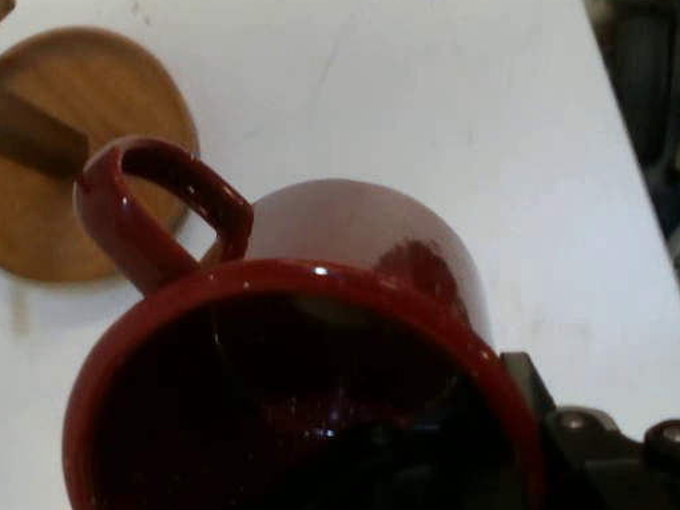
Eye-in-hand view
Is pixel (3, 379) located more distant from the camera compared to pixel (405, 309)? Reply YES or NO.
YES

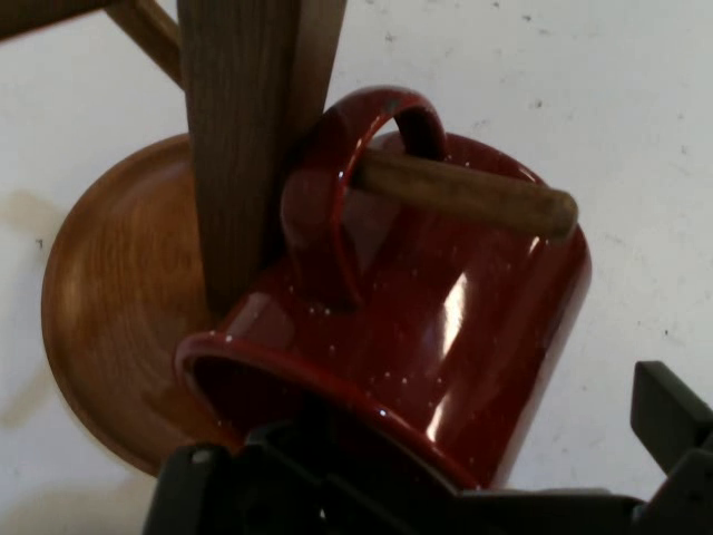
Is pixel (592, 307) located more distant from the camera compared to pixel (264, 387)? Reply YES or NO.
YES

